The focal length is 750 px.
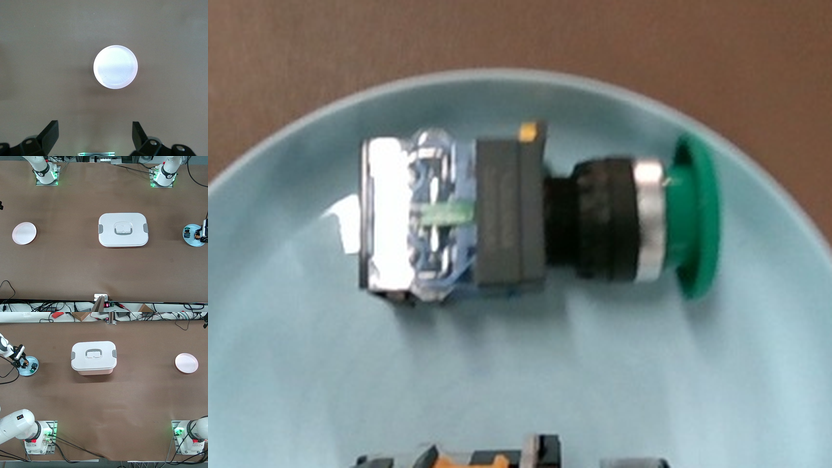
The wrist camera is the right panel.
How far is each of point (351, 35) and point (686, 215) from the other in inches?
3.86

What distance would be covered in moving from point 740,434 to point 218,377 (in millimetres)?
129

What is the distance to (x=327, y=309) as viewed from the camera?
0.185 metres

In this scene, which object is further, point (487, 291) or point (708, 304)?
point (708, 304)

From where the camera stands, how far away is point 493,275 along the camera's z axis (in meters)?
0.160

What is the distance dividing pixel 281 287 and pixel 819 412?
0.136m

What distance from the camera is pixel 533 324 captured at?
18.8cm

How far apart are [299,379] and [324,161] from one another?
0.174 feet

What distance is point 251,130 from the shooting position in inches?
7.59

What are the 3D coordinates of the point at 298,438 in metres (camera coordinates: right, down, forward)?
(-0.053, 0.049, 0.181)

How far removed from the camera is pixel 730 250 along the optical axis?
0.616ft

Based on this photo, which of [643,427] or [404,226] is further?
[643,427]

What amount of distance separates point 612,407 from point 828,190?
8.3 cm

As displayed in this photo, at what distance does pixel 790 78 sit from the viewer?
202 mm

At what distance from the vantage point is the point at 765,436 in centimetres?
18.5

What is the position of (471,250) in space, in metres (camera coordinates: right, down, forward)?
(-0.010, 0.004, 0.162)

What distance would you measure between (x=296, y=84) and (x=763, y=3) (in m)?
0.127

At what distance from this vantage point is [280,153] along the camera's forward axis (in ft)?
0.572

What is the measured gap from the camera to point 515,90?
179mm

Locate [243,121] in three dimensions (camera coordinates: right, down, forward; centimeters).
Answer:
(-7.0, -2.8, 19.3)
